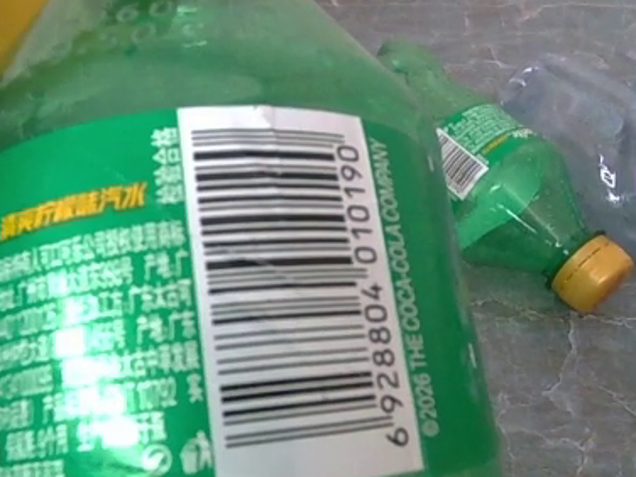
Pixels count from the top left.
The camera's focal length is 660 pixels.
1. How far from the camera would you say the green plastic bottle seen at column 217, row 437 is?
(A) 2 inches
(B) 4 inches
A
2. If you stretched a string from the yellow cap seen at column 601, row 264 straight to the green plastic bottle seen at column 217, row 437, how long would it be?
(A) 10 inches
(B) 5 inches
A
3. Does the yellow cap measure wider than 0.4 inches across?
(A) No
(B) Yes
B
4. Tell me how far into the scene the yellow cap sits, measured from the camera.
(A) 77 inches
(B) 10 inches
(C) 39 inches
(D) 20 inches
B
